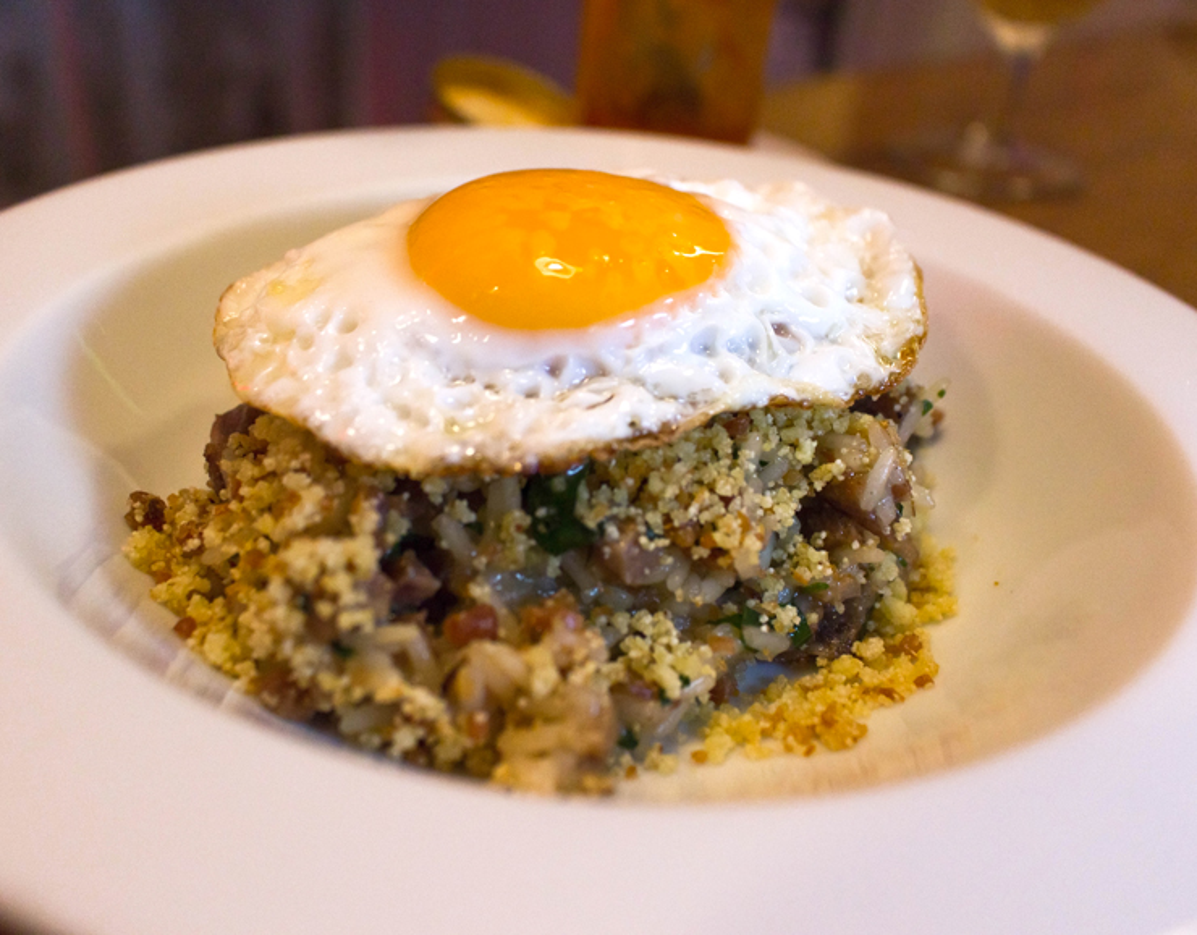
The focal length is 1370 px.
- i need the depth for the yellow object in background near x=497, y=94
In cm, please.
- 36.3 cm
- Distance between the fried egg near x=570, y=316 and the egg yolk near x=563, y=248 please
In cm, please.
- 1.0 cm
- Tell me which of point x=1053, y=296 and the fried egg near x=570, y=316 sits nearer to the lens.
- the fried egg near x=570, y=316
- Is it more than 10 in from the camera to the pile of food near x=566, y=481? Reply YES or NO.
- NO
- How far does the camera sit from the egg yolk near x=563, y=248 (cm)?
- 18.5 cm
